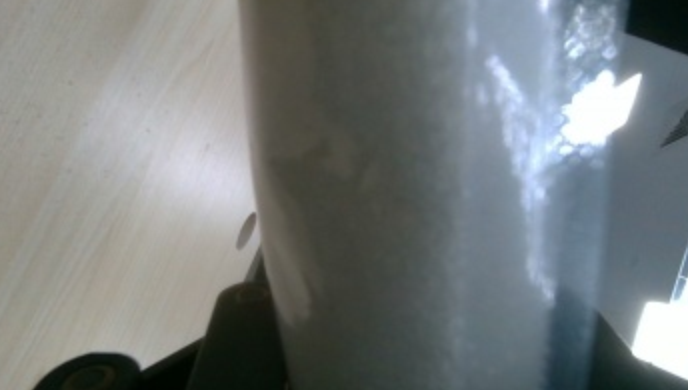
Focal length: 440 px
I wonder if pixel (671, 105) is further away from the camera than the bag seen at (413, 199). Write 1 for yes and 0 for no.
1
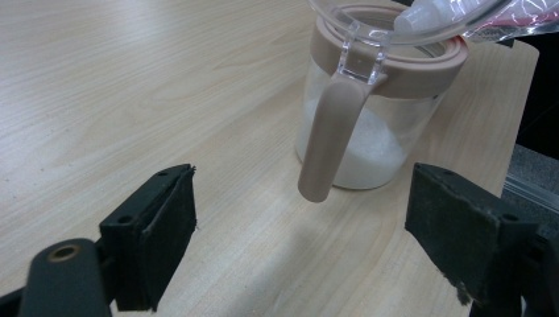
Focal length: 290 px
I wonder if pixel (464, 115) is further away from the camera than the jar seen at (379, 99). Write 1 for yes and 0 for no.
1
